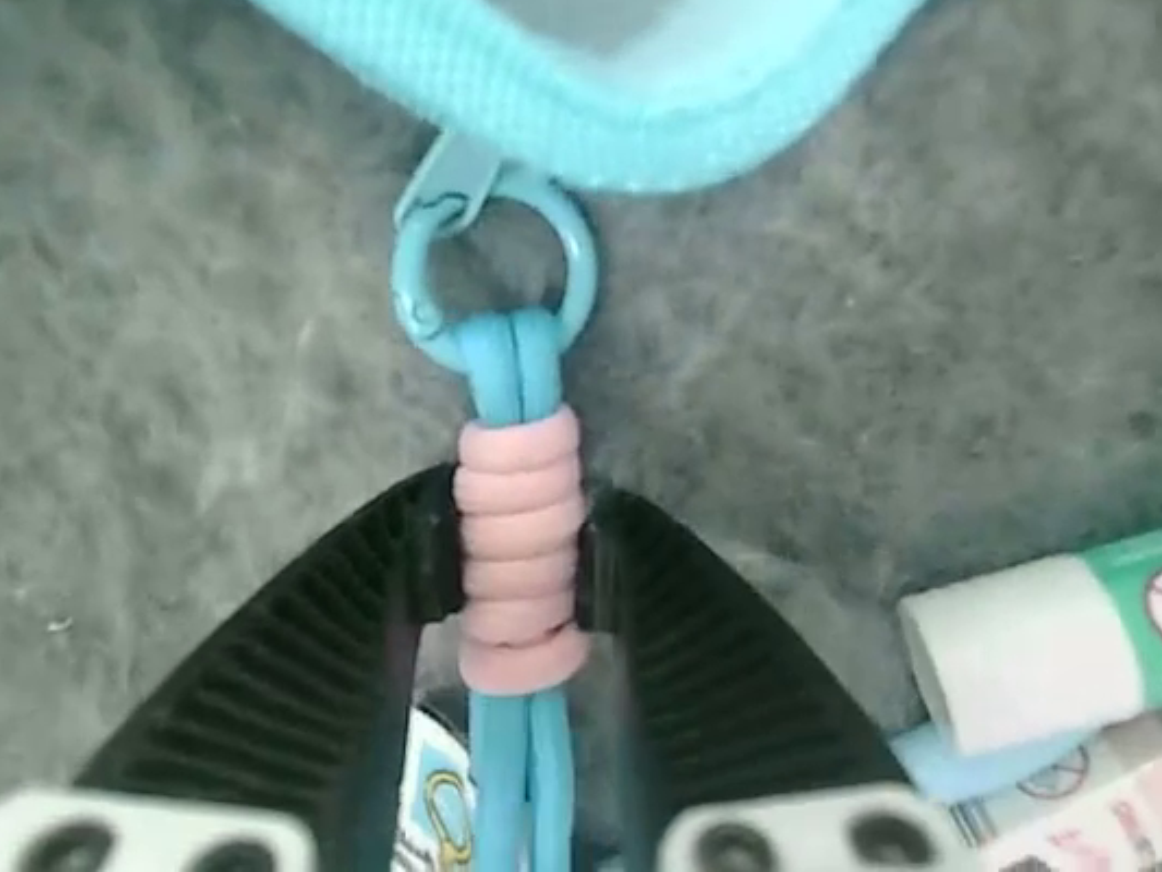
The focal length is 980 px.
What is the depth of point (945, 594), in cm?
12.2
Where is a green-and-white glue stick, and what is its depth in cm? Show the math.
Location: (1088, 631)
Edges: (1076, 553), (1119, 720)
Size in the image = √((1119 - 1076)² + (720 - 553)²) = 172 px
Real size ≈ 2.1 cm
Distance = focal length · real size / size in the image = 980 · 2.1 / 172 = 12.0 cm
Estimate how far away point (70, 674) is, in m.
0.14
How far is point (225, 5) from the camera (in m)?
0.10
